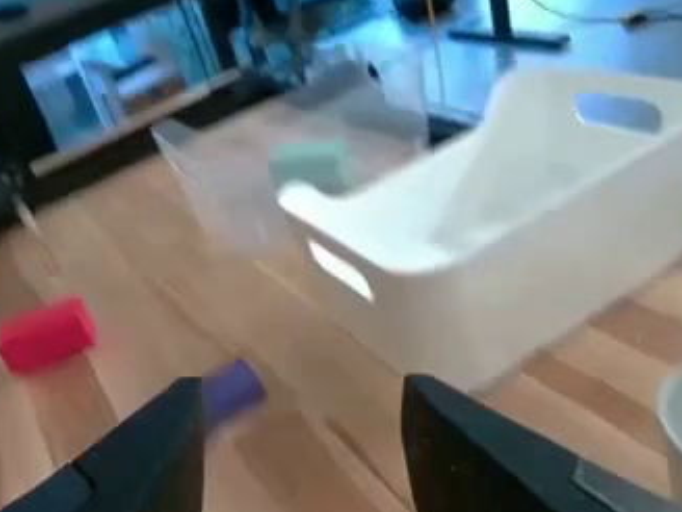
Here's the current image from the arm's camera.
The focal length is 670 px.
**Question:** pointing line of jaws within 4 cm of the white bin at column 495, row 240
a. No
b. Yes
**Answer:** a

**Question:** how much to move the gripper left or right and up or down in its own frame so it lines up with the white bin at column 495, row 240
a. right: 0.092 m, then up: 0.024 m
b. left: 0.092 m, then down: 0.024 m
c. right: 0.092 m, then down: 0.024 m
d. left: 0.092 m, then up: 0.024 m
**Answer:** c

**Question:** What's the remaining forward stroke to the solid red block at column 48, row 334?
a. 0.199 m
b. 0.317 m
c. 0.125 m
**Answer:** b

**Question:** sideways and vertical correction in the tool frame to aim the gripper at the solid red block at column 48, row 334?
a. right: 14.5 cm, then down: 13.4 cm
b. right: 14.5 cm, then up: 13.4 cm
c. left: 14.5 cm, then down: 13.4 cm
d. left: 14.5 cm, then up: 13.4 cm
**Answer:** c

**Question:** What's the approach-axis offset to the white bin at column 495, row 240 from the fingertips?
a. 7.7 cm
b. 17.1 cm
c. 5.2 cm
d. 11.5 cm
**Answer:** b

